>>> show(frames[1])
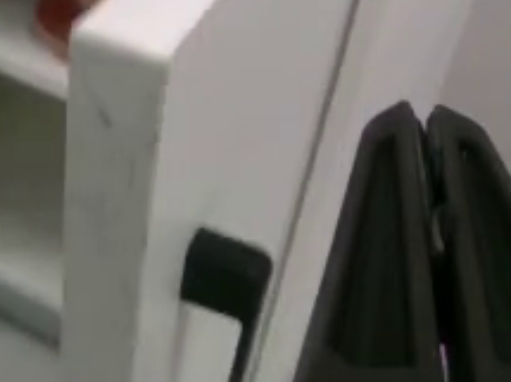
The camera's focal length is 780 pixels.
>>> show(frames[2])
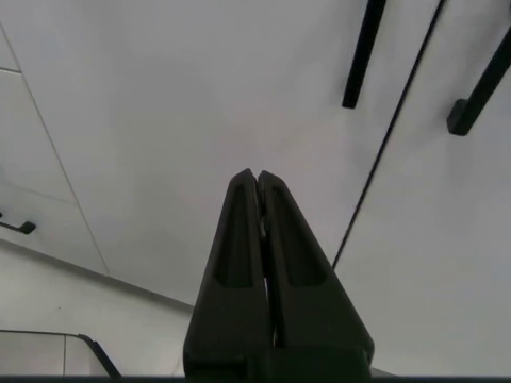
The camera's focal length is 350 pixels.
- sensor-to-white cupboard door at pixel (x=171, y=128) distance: 37 centimeters
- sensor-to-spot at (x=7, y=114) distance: 42 centimeters
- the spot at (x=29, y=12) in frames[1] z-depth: 80 centimeters
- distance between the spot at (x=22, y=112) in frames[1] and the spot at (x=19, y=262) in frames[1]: 28 centimeters
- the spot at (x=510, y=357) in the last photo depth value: 48 centimeters
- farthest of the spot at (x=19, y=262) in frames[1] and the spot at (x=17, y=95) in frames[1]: the spot at (x=17, y=95) in frames[1]
